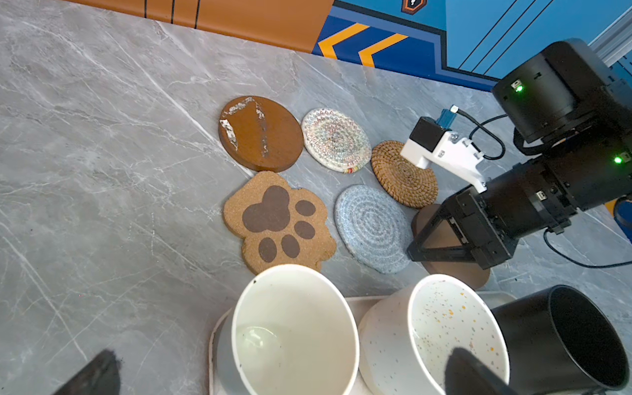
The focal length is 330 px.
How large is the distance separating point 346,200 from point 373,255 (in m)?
0.069

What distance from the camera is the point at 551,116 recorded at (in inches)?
11.38

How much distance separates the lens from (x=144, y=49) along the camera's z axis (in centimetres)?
40.8

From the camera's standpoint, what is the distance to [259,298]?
24.1 centimetres

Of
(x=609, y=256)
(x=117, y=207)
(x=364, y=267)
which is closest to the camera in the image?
(x=117, y=207)

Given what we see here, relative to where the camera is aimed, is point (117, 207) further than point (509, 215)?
No

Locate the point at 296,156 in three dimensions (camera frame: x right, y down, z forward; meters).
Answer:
(-0.027, -0.049, 0.412)

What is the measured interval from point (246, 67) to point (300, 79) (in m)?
0.086

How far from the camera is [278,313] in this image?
0.272 meters

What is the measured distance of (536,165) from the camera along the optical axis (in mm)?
318

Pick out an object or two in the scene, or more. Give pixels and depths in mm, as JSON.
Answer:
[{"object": "black mug", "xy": [561, 346], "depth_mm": 307}, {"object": "light blue mug", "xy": [294, 346], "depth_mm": 284}, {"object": "speckled white mug", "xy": [428, 340], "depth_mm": 349}]

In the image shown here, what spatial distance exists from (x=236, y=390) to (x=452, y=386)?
0.479 ft

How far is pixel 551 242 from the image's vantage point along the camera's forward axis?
55.7cm

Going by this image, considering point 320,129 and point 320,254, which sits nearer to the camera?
point 320,254

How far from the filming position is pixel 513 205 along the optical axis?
324 mm

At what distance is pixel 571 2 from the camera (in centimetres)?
63.6

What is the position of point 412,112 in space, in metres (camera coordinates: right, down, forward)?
(0.163, -0.139, 0.587)

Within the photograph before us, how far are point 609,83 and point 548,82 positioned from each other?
3.9 cm
